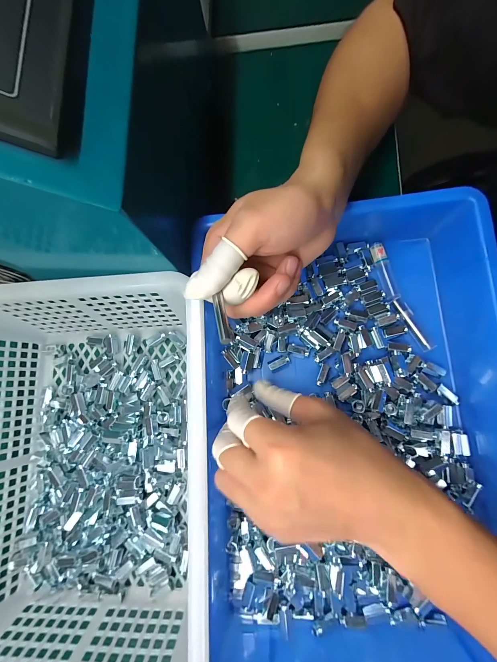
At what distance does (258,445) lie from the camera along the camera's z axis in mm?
158

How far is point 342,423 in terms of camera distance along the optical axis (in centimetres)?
17.1

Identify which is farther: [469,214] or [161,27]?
[161,27]

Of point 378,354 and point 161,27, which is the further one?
point 161,27

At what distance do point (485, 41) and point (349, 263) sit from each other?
0.616ft

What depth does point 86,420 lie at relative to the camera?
0.276m

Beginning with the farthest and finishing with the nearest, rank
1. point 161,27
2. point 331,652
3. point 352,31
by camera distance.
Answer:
point 161,27
point 352,31
point 331,652

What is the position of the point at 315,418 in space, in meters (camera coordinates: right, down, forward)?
(0.045, 0.058, 0.179)

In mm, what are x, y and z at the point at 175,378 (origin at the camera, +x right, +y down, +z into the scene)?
(-77, 50, 283)

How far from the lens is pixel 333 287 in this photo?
0.896 feet

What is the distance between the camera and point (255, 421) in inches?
6.53

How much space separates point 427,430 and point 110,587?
12.81 inches

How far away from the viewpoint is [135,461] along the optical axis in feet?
0.844

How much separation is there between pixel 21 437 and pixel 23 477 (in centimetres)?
4.0

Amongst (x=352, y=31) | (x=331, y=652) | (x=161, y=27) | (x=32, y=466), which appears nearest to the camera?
(x=331, y=652)

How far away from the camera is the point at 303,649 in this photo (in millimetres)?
207

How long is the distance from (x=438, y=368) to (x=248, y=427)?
0.637 feet

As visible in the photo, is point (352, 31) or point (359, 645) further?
point (352, 31)

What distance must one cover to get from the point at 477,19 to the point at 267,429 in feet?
1.074

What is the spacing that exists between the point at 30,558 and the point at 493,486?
0.414 metres

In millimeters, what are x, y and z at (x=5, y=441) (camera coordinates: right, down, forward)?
(-235, 107, 259)

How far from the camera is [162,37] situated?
1.466ft

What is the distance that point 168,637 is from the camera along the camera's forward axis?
0.222 meters
